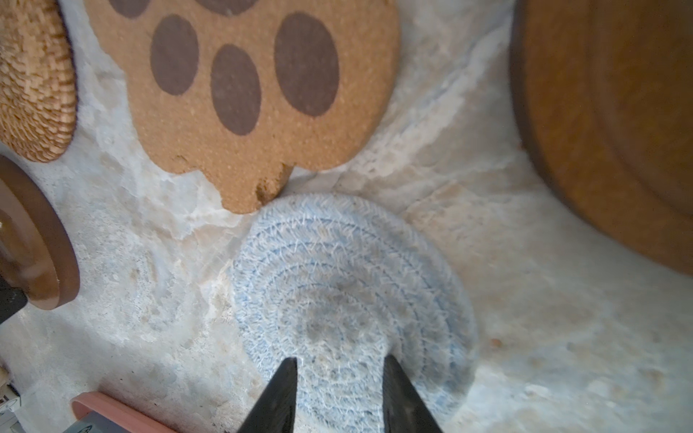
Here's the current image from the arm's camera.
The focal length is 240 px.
Query: The surface at 257,21 or the surface at 327,394: which one is farther away from the camera?
Result: The surface at 327,394.
Query: i need the depth for the grey-blue crochet coaster near 348,300
Measure in centimeters.
Result: 9.1 centimetres.
Query: Tell me how far it is between the surface at 327,394 and the grey-blue crochet coaster near 348,300. Measure in centimeters.
Result: 4.8 centimetres.
Query: Distance between the surface at 384,274 and the surface at 247,244 please
Measure in centimeters.
Result: 5.7 centimetres.
Query: Estimate the camera's range to the surface at 582,292. Measure in centimeters.
Result: 6.8 centimetres.
Query: Any idea how far the surface at 148,390 is from the surface at 257,21? Measure in centimeters.
Result: 24.8 centimetres.
